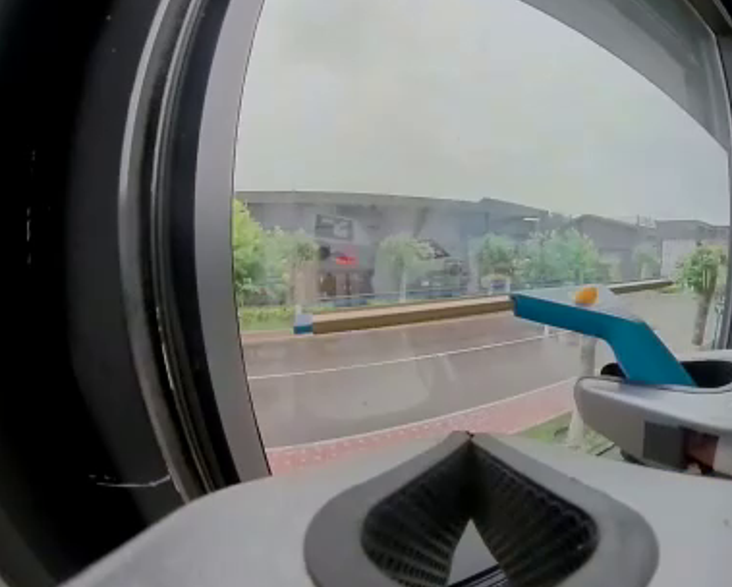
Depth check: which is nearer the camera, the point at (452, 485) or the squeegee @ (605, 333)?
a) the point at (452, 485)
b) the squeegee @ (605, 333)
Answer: a) the point at (452, 485)
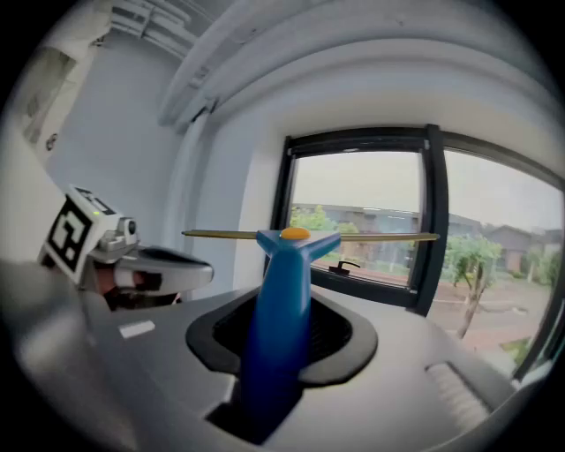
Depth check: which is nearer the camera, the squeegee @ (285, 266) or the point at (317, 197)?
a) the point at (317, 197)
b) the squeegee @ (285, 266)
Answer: b) the squeegee @ (285, 266)
